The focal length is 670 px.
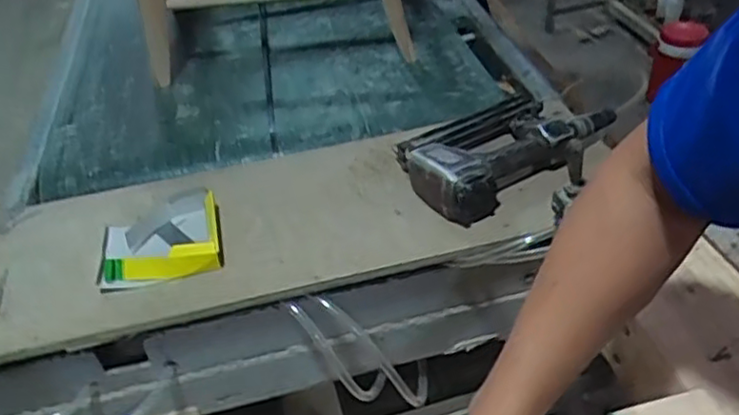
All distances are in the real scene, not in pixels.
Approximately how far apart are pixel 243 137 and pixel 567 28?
1.90 metres

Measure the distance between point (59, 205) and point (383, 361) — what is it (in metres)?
0.46

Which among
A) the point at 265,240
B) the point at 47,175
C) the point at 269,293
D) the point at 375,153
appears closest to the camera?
the point at 269,293

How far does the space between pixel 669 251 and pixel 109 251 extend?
1.851 ft

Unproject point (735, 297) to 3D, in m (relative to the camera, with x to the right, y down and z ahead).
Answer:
(0.342, 0.084, 0.622)

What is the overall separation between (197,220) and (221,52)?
1.951 feet

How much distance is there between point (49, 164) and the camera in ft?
3.54

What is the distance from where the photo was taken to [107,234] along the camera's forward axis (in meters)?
0.77

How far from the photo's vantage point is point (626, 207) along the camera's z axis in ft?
1.48

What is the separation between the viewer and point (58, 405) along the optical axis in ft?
2.38

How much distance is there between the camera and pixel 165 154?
3.631 ft

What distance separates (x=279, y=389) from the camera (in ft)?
2.64

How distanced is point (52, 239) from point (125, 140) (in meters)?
0.33

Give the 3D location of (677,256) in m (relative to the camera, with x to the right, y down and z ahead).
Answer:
(0.217, 0.034, 0.468)

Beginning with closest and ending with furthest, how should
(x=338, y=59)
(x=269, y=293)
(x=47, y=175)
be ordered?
(x=269, y=293)
(x=47, y=175)
(x=338, y=59)

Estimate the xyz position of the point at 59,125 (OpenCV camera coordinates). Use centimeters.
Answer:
(-51.6, -13.7, 110.8)

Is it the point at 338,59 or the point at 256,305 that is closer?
the point at 256,305

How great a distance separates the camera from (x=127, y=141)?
1091 millimetres

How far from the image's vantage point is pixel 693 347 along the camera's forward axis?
0.58 metres

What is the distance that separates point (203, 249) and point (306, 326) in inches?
5.60

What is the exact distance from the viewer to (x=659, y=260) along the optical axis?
18.15 inches

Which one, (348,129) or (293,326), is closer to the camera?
(293,326)
